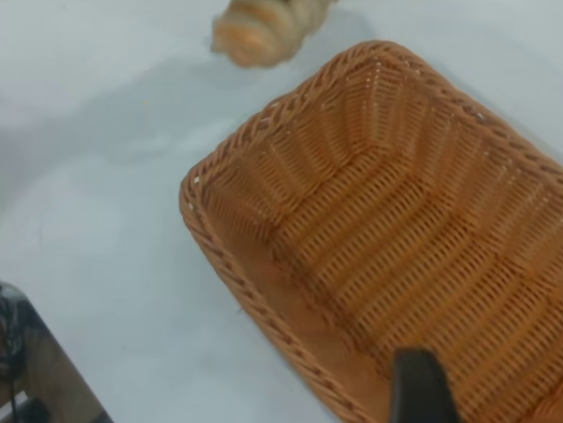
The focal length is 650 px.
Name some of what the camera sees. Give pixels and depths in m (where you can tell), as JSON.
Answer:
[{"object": "basket", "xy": [191, 197], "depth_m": 0.432}, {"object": "bread", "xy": [265, 26]}]

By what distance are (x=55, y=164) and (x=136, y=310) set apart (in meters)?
0.160

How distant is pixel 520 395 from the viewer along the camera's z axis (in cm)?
42.7

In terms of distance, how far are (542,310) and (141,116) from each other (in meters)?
0.360

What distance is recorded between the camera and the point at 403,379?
0.109 m

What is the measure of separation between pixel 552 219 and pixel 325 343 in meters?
0.168

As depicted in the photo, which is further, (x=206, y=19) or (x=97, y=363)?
(x=206, y=19)

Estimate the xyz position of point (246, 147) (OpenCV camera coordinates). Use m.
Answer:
(-0.024, -0.043, 0.445)

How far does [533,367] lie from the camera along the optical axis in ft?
1.418

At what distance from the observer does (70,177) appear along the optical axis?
56.1 centimetres

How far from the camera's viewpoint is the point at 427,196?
49.9cm

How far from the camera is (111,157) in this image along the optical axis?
56.3cm

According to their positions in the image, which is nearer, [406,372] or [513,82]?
[406,372]

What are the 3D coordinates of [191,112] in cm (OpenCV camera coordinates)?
(-7.8, -8.6, 57.1)

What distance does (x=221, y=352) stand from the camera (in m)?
0.477

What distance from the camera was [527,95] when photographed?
532 millimetres

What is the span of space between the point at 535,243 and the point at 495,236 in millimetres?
30

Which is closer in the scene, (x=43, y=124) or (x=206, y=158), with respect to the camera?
(x=206, y=158)
